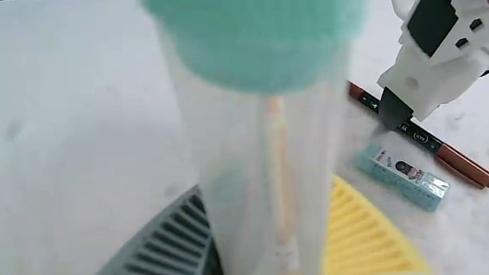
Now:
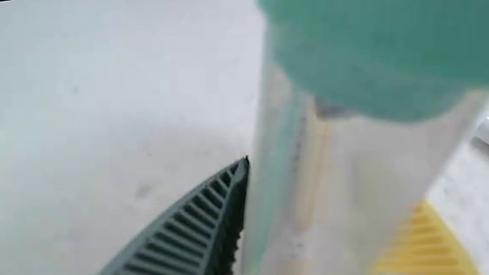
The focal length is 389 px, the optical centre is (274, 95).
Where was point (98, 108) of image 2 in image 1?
[131, 109]
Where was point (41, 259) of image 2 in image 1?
[70, 254]
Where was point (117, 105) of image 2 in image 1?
[149, 106]
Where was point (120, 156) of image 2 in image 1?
[150, 157]
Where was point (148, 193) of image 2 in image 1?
[175, 195]
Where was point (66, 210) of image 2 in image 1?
[97, 207]
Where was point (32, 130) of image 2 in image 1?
[67, 126]
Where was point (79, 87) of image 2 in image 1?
[113, 87]
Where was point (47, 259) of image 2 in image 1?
[76, 254]
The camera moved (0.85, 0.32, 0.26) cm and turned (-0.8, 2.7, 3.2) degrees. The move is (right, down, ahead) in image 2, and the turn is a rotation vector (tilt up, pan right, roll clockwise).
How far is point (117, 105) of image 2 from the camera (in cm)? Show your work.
Same point in image 1: (149, 106)
Lens distortion: small
Corrected for the turn = (149, 106) rotated by (0.8, -2.7, -3.2) degrees = (129, 108)
Shift in x = 129 - 117 = 12 px
Pixels from centre = 129 - 274 = -145 px
Depth = (focal length * move right - pixels from centre * move ahead) / shift = (389 * 0.85 - (-145) * 0.26) / 12 = (330.65 - (-37.7)) / 12 = 368.35 / 12 = 30.7 cm
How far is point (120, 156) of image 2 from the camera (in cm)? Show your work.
Same point in image 1: (150, 157)
Lens distortion: small
Corrected for the turn = (150, 157) rotated by (0.8, -2.7, -3.2) degrees = (133, 160)
Shift in x = 133 - 120 = 13 px
Pixels from centre = 133 - 274 = -141 px
Depth = (focal length * move right - pixels from centre * move ahead) / shift = (389 * 0.85 - (-141) * 0.26) / 13 = (330.65 - (-36.66)) / 13 = 367.31 / 13 = 28.3 cm
